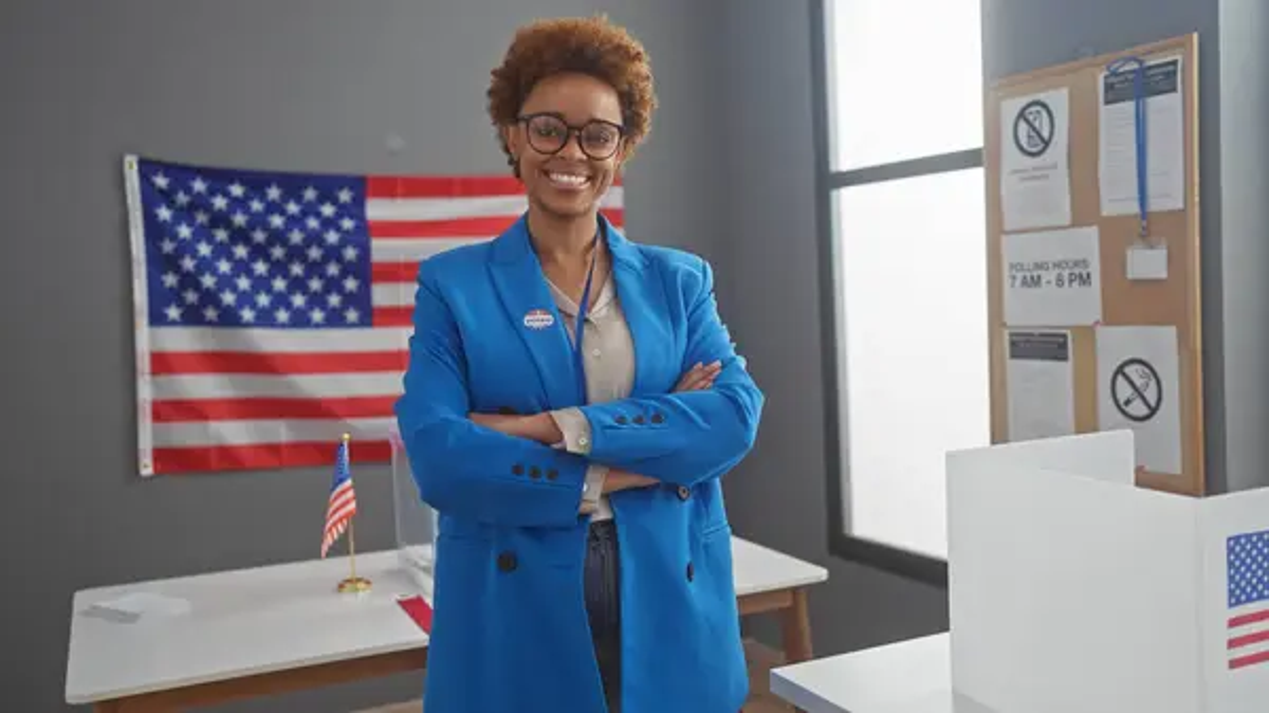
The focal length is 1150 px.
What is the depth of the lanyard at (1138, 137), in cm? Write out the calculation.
Opposite edges: (1112, 64), (1147, 236)
Physical size ≈ 38.1 cm
Size in pixels = √((1147 − 1112)² + (236 − 64)²) = 176 px
Distance = focal length × physical size ÷ size in pixels = 1150 × 38.1 ÷ 176 = 248.9 cm
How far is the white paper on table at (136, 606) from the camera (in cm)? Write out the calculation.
Opposite edges: (83, 612), (188, 600)
Physical size ≈ 22.7 cm
Size in pixels = √((188 − 83)² + (612 − 600)²) = 106 px
Distance = focal length × physical size ÷ size in pixels = 1150 × 22.7 ÷ 106 = 246.3 cm
